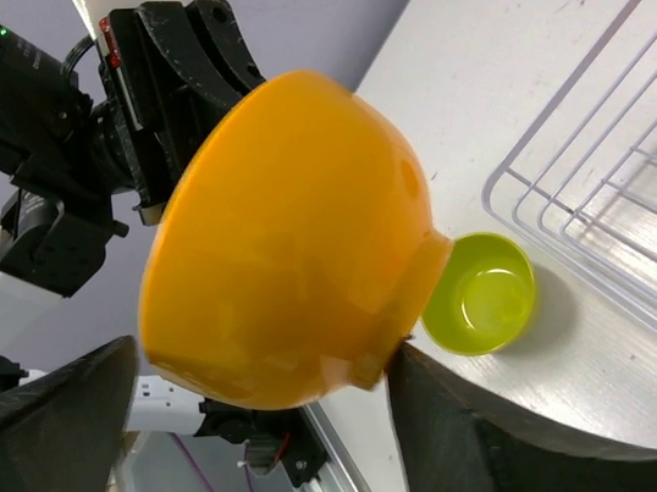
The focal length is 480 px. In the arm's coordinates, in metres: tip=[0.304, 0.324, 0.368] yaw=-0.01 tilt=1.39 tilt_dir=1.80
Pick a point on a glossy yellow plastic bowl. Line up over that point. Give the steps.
Glossy yellow plastic bowl: at (297, 258)
Spot straight below the gripper: (649, 429)
Error right in the picture: about 0.042 m, ignoring height (the point only appears left of the landing spot because of the viewpoint)
Error up in the picture: about 0.009 m
Picture right, in the arm's axes = (cos(yaw), sin(yaw)) = (cos(-0.01), sin(-0.01)) = (1.000, -0.010)
Picture up, in the arm's axes = (-sin(yaw), cos(yaw)) = (0.010, 1.000)
Move = error right * picture right + error up * picture up = 0.042 * (1.000, -0.010) + 0.009 * (0.010, 1.000) = (0.042, 0.009) m
New position = tip + move = (0.304, 0.324) + (0.042, 0.009) = (0.346, 0.333) m
Distance to move = sqrt(0.042^2 + 0.009^2) = 0.043 m
Already lined up (within 0.02 m)? 0.043 >= 0.02, so no
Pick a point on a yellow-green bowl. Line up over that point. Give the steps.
Yellow-green bowl: at (481, 304)
Spot straight below the gripper: (649, 429)
Error right in the picture: about -0.105 m
Error up in the picture: about 0.128 m
Picture right, in the arm's axes = (cos(yaw), sin(yaw)) = (cos(-0.01), sin(-0.01)) = (1.000, -0.010)
Picture up, in the arm's axes = (-sin(yaw), cos(yaw)) = (0.010, 1.000)
Move = error right * picture right + error up * picture up = -0.105 * (1.000, -0.010) + 0.128 * (0.010, 1.000) = (-0.104, 0.129) m
New position = tip + move = (0.304, 0.324) + (-0.104, 0.129) = (0.200, 0.453) m
Distance to move = sqrt((-0.104)^2 + 0.129^2) = 0.166 m
Already lined up (within 0.02 m)? 0.166 >= 0.02, so no
